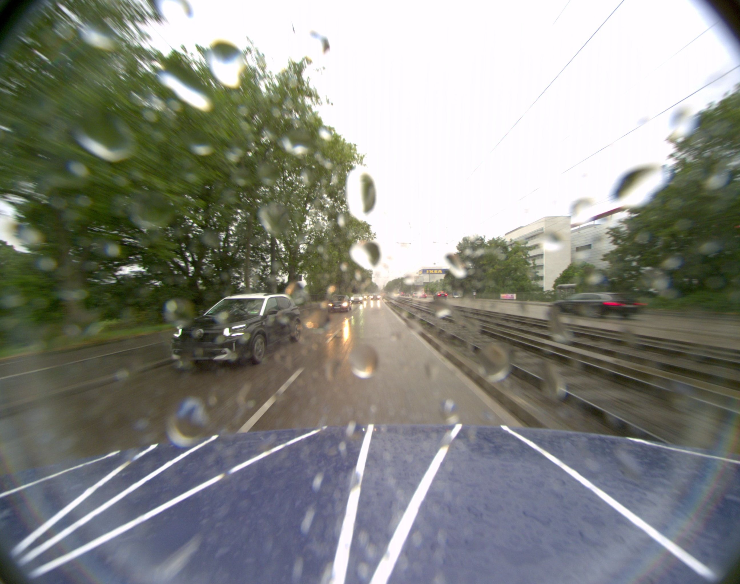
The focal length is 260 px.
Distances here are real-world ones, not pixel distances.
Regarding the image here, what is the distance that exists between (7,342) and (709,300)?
39.2m

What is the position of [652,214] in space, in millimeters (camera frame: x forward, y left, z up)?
(17824, -19250, 5526)

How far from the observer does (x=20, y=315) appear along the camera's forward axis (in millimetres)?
12336

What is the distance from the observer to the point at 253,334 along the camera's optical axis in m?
5.72

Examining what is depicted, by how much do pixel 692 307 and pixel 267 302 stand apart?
26.9 m

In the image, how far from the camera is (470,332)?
36.4ft

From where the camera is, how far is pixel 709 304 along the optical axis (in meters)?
16.8

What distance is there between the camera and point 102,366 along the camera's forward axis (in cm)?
590

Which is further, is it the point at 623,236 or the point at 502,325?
the point at 623,236

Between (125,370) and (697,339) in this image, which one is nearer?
(125,370)

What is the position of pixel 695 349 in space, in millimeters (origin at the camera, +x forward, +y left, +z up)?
(7376, -9206, -1545)

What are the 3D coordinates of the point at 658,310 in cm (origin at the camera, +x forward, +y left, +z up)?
(1195, -1318, -71)

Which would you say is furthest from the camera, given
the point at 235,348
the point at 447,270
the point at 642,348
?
the point at 447,270

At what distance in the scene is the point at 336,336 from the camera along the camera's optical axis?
33.4 feet

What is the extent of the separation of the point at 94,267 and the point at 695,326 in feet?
120

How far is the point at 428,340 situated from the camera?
8.35m

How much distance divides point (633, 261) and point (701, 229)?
5582mm

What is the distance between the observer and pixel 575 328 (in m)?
11.6

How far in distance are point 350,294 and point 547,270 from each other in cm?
6019

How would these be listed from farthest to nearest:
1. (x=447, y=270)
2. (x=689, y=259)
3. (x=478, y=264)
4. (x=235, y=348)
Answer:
(x=447, y=270)
(x=478, y=264)
(x=689, y=259)
(x=235, y=348)

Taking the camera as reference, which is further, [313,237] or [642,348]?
[313,237]

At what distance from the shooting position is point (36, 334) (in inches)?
465

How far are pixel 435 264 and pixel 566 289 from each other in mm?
26931
